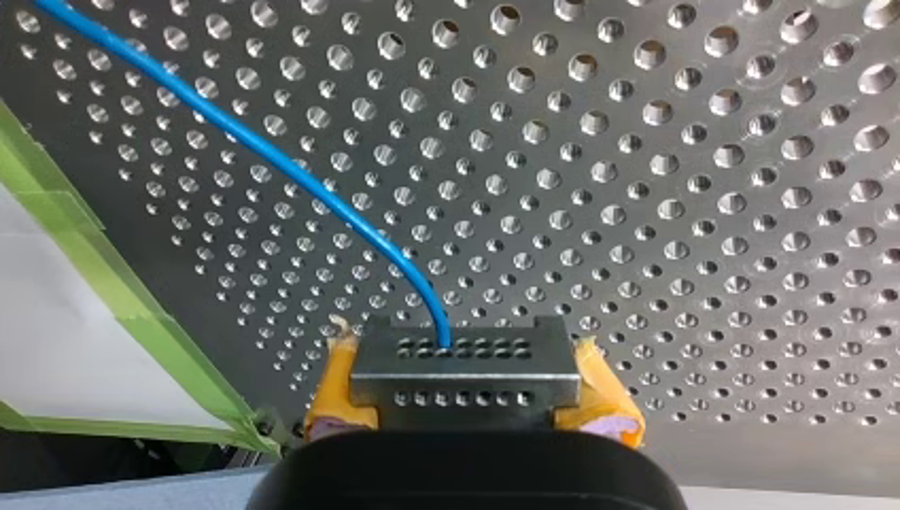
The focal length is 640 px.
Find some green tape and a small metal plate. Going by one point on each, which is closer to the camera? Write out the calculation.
Green tape: at (32, 177), depth ≈ 31.0 cm
Small metal plate: at (489, 385), depth ≈ 11.1 cm
Comparison: 11.1 < 31.0
Closer: small metal plate
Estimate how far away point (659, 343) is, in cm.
28.4
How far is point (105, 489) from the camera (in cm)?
49.9
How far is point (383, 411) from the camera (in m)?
0.12
